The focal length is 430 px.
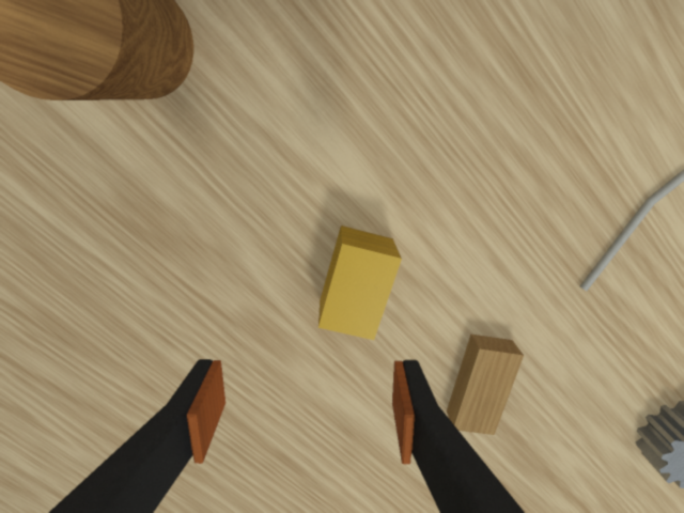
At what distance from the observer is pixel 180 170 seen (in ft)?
0.674

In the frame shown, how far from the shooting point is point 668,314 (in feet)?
0.785

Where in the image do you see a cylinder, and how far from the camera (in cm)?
(94, 48), 12.5 cm

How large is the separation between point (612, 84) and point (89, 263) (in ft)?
0.877

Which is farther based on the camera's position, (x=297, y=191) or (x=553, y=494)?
(x=553, y=494)

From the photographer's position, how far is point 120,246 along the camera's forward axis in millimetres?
218

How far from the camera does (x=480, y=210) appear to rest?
0.216 m

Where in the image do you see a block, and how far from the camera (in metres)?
(358, 282), 0.196 metres

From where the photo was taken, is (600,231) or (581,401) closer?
(600,231)

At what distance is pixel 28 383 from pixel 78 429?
3.9 centimetres

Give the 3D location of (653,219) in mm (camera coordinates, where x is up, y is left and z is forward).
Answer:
(19, -159, 220)

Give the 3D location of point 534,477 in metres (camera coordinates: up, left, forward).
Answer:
(-0.143, -0.125, 0.279)

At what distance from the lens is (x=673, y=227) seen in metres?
0.221

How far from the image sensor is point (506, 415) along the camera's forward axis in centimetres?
26.1

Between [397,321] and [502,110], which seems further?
[397,321]

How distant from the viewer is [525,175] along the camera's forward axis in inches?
8.28

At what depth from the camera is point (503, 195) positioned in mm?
213

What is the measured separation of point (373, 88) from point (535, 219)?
0.343 ft

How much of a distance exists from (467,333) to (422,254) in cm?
5.5
